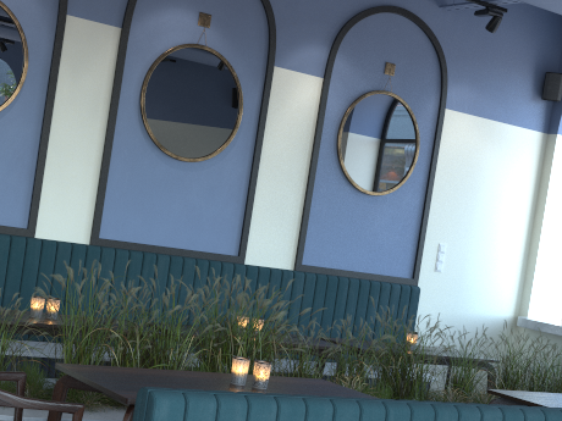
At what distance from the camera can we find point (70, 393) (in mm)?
5022

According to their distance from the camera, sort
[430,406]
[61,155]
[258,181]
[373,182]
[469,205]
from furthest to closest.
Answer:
[469,205] → [373,182] → [258,181] → [61,155] → [430,406]

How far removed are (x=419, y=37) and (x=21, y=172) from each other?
3646 mm

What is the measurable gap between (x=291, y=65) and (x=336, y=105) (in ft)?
1.76

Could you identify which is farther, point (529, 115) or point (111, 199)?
point (529, 115)

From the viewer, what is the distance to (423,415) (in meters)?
3.66

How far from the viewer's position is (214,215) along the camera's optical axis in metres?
8.12

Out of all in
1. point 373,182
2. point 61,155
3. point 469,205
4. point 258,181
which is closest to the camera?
point 61,155

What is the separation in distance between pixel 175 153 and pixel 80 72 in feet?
3.04

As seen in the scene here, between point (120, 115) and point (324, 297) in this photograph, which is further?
point (324, 297)

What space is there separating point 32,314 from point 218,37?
2.86 meters

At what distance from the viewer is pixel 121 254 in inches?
300

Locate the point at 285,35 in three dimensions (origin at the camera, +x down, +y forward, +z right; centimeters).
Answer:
(-133, 836, 3)

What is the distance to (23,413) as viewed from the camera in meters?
4.78

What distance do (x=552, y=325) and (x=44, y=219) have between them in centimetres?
449

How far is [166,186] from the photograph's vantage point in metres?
7.86

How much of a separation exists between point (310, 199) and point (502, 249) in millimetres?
2221

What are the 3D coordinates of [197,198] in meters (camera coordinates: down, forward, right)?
(-0.09, 8.02, -0.62)

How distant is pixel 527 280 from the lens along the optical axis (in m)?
10.0

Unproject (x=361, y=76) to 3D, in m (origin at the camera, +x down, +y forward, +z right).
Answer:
(-1.08, 8.80, 0.64)

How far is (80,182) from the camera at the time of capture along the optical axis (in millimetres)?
7477

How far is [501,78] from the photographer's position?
9687 millimetres
